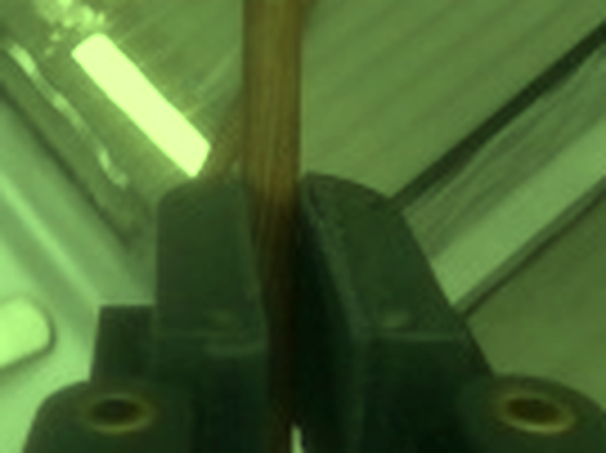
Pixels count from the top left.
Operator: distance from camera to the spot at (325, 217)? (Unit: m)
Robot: 0.091 meters
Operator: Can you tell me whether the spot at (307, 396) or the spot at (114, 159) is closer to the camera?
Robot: the spot at (307, 396)
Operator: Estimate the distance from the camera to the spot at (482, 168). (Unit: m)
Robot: 0.202 meters
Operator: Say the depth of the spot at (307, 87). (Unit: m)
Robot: 0.266 meters
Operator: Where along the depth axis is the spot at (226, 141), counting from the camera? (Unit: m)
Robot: 0.258 meters
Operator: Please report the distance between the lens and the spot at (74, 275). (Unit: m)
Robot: 0.246 meters
